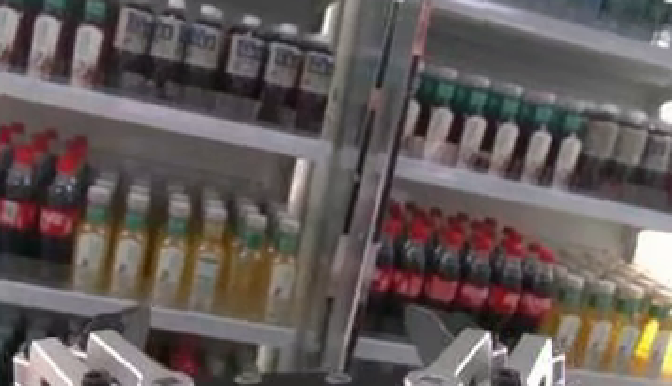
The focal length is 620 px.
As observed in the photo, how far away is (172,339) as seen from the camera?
1.251 metres

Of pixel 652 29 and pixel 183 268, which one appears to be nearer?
pixel 183 268

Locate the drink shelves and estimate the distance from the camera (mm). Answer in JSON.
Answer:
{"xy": [262, 113], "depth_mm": 1176}

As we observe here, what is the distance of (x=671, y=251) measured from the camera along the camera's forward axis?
1864 millimetres

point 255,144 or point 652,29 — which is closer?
point 255,144

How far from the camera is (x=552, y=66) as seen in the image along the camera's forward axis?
1.619 meters

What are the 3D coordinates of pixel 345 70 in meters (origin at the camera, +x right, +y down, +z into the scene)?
(0.015, -0.235, 1.193)

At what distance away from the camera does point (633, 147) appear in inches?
55.25

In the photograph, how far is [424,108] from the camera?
126.6 cm

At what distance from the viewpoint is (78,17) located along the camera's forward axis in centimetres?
104.3

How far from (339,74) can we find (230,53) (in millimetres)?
215

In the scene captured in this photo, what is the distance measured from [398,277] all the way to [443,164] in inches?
9.55

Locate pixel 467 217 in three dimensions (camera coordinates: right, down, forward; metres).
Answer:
(0.313, 0.057, 1.569)

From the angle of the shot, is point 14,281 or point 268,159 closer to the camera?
point 14,281

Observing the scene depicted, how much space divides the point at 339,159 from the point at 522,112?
0.431m

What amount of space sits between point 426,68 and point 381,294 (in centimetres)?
45.9

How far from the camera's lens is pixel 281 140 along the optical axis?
1.162 m

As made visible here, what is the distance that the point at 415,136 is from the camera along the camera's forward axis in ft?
4.156
